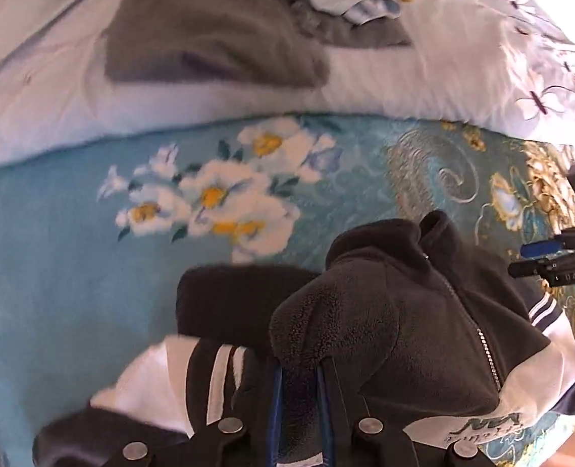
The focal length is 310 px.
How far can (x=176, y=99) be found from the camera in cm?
24.3

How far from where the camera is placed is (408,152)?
0.330 metres

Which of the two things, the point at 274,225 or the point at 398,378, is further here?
the point at 274,225

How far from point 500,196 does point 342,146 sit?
24.1 cm

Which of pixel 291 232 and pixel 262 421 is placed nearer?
pixel 262 421

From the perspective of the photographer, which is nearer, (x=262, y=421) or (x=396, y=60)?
(x=262, y=421)

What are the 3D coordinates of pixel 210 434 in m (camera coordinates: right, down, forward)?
(-0.020, 0.051, 0.065)

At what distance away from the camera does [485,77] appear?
343mm

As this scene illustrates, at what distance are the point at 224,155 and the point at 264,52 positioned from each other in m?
0.101

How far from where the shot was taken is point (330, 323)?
0.125m

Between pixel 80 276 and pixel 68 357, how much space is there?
72 millimetres

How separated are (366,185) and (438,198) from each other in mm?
94

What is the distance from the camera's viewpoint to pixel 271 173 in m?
0.278

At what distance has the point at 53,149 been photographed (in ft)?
0.771

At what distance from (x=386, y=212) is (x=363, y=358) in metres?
0.198

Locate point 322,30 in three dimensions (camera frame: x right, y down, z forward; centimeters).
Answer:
(3.6, -22.1, 28.2)

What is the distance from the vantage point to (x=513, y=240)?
34.0 centimetres

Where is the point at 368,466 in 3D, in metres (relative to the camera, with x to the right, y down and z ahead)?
(0.020, 0.056, 0.058)

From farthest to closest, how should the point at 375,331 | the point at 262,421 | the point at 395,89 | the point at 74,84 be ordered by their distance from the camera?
the point at 395,89, the point at 74,84, the point at 375,331, the point at 262,421

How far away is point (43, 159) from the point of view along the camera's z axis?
0.770 feet

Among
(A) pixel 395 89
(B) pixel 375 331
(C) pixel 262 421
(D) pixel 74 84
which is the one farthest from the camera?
(A) pixel 395 89

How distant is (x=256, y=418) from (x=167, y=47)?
27.0 centimetres

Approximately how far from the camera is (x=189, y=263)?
0.246 meters
